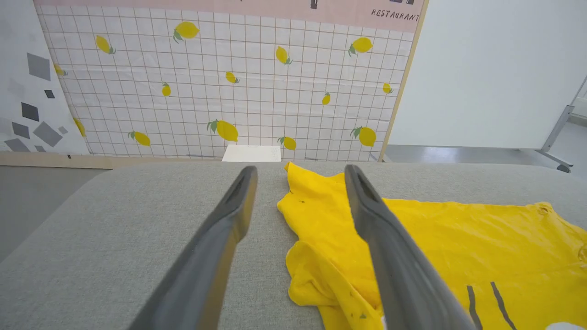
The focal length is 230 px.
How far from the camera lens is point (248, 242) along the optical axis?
10.41 inches

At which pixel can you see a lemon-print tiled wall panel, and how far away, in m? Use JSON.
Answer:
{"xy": [220, 78], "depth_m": 0.796}

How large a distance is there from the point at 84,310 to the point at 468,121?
154.2cm

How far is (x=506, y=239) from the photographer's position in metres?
0.28

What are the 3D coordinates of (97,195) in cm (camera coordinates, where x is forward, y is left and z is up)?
(33.6, 30.2, -6.0)

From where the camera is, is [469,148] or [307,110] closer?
[307,110]

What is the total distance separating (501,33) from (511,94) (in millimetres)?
342

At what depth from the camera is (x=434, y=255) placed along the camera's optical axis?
0.26 m

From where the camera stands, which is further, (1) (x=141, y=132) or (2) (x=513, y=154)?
(2) (x=513, y=154)

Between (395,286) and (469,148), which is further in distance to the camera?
(469,148)

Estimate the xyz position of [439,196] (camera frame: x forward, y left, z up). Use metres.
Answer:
(0.363, -0.243, -0.065)

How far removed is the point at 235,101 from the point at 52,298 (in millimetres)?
731

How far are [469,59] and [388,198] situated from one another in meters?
1.07

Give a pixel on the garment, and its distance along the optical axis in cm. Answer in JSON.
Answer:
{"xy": [435, 247], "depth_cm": 26.6}

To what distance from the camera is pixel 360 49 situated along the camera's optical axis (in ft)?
2.57

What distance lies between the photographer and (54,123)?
822 mm

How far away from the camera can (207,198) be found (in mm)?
331

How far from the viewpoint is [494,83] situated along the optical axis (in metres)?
1.07

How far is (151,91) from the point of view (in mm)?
799
